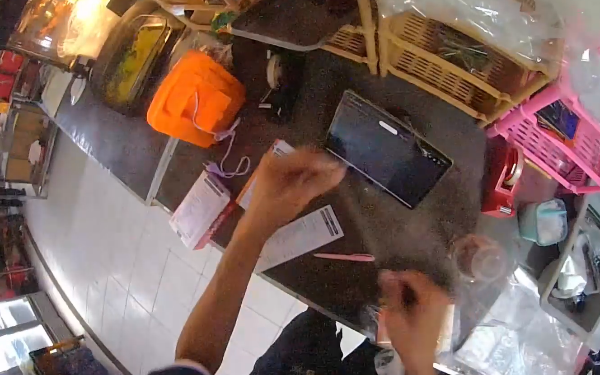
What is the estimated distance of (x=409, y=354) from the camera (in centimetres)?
25.2

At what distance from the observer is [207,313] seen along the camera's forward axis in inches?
12.74

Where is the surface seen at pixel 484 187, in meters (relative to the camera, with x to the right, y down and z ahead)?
(0.421, -0.007, 0.535)

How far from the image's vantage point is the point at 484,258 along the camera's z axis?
39.0cm

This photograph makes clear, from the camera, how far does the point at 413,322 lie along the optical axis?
0.264 m

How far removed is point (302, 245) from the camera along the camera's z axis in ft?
2.151

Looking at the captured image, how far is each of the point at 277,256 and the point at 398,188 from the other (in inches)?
13.25

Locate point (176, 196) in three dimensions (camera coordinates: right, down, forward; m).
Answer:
(-0.360, 0.022, 0.750)

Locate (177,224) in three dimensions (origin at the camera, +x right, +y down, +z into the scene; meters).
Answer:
(-0.321, 0.091, 0.667)

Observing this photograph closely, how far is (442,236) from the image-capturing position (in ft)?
1.893

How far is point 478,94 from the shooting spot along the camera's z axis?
55.3 cm

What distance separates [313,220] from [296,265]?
11.8 centimetres

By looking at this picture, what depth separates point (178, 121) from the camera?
581 mm

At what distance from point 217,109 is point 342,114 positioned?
289mm

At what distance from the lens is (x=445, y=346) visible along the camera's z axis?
0.443 meters

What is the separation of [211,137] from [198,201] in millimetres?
158

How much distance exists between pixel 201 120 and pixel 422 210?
1.826 ft
